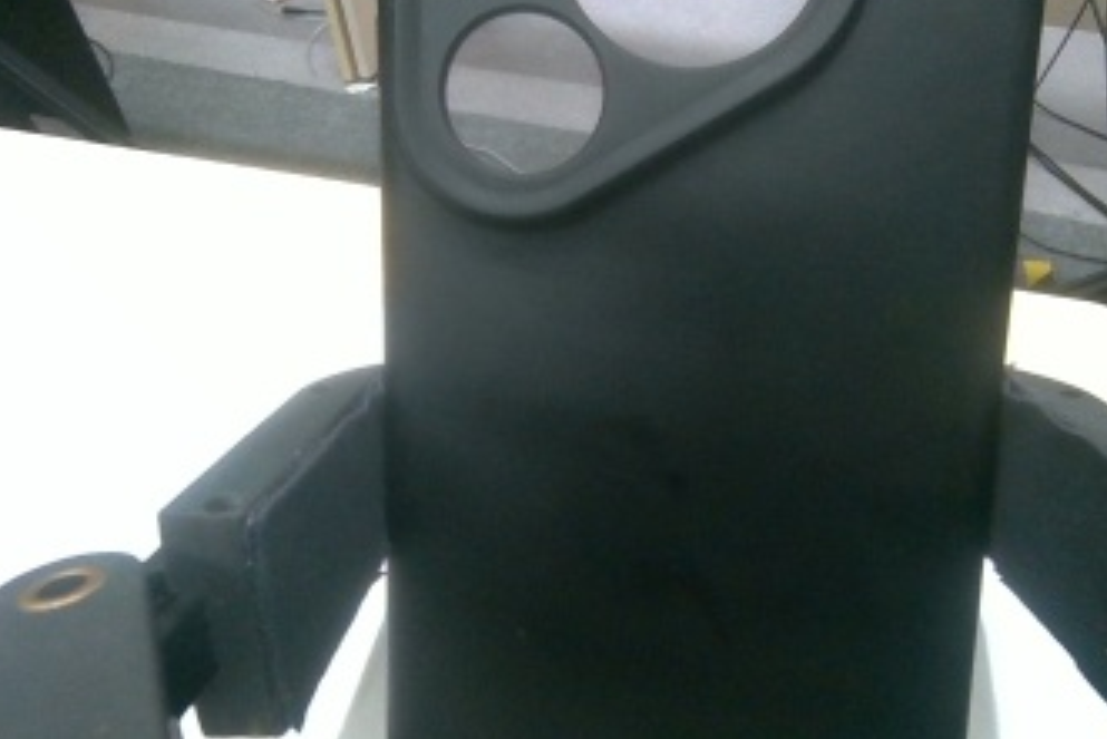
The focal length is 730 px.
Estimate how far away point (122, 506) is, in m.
0.231
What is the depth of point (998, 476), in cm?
8.8
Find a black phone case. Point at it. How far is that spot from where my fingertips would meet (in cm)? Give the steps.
Where the fingertips would meet: at (675, 393), depth ≈ 11.2 cm
Black phone case: at (700, 309), depth ≈ 8.1 cm
Ahead = object depth - fingertip depth = 8.1 - 11.2 = -3.1 cm
Right of the fingertips ≈ 0.0 cm
Down from the fingertips ≈ -1.1 cm
Total distance = sqrt(ahead^2 + right^2 + down^2) = sqrt((-3.1)^2 + 0.0^2 + (-1.1)^2) = 3.3 cm
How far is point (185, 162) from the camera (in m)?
0.383
